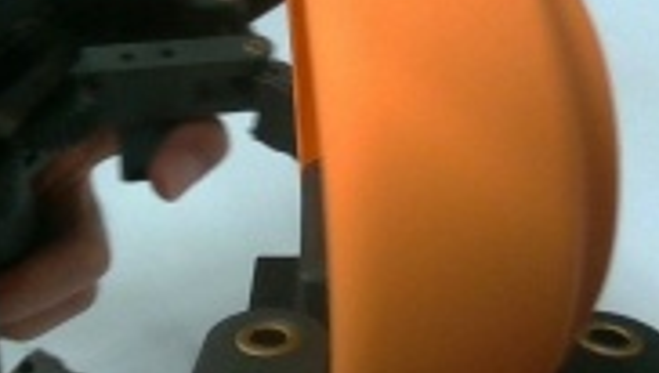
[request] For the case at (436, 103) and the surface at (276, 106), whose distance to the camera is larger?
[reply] surface at (276, 106)
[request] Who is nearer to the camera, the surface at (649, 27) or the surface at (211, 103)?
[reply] surface at (211, 103)
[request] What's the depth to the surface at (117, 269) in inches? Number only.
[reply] 16.1
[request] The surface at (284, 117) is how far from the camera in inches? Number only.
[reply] 8.2
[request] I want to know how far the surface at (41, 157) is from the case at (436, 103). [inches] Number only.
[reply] 6.3
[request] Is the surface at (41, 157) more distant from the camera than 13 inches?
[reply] No
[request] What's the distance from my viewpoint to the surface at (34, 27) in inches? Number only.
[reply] 7.7
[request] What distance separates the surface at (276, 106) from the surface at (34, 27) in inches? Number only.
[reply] 2.5
